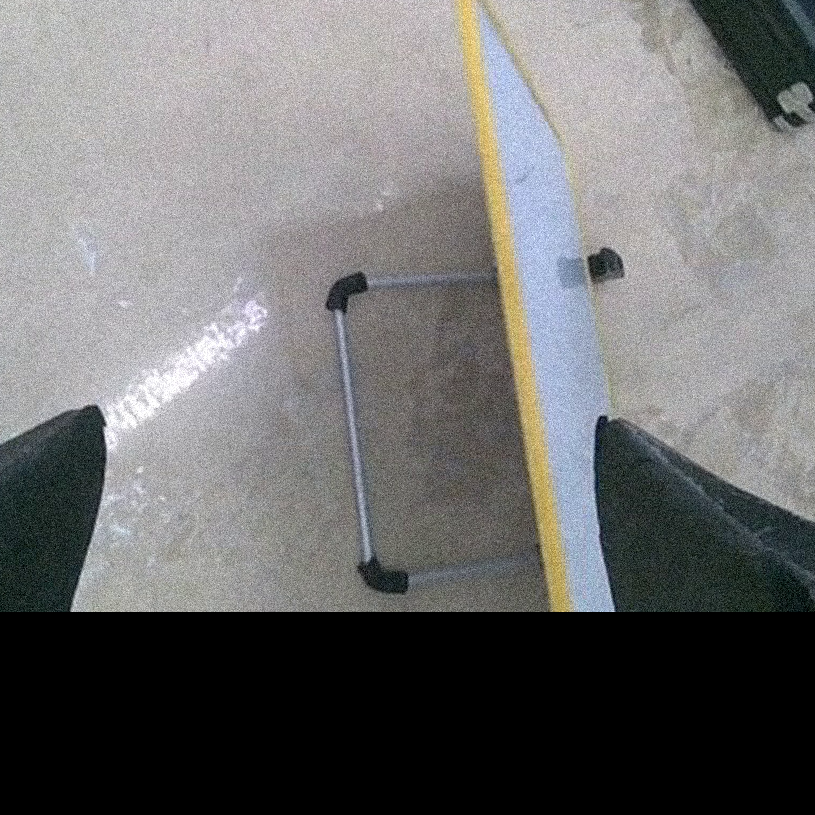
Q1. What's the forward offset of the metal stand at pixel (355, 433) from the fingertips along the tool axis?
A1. approximately 14.7cm

